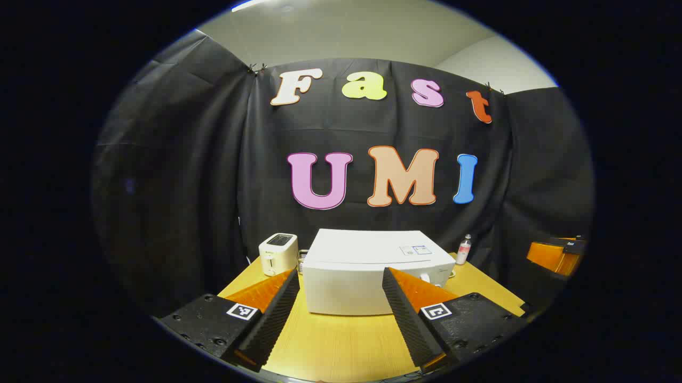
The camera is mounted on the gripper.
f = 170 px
depth from camera for the white toaster near (278,253)
(Unit: cm) Answer in a sentence.
Answer: It's 58.8 cm away.
dist the white toaster near (278,253) to the white microwave oven near (367,274), in cm? Answer in a sentence.
Answer: It's about 39.0 cm.
Please report the distance between the lens and the small bottle near (464,250). (Unit: cm) Tell me briefly.
Answer: Approximately 60.6 cm.
